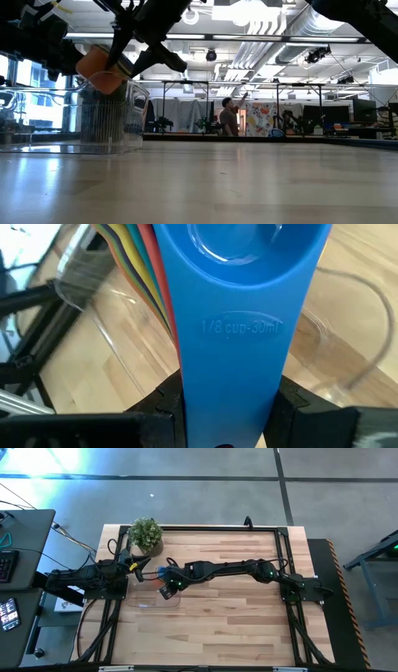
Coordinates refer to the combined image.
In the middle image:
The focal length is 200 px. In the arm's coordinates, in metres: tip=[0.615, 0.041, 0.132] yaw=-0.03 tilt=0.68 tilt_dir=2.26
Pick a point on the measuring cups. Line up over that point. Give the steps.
Measuring cups: at (239, 261)
Going straight down, the gripper lands at: (267, 367)
Offset right in the picture ~ 0.025 m, after correcting for the viewing angle (in raw pixels, the point is left of the landing spot)
Offset up in the picture ~ 0.037 m
Picture right, in the arm's axes = (cos(yaw), sin(yaw)) = (cos(-0.03), sin(-0.03)) = (1.000, -0.030)
Picture up, in the arm's axes = (-sin(yaw), cos(yaw)) = (0.030, 1.000)
Move = offset right * picture right + offset up * picture up = 0.025 * (1.000, -0.030) + 0.037 * (0.030, 1.000) = (0.026, 0.036) m
New position = tip + move = (0.615, 0.041) + (0.026, 0.036) = (0.641, 0.077) m
Length of the move = sqrt(0.026**2 + 0.036**2) = 0.044 m
Lined up already (within 0.02 m)? 0.044 >= 0.02, so no
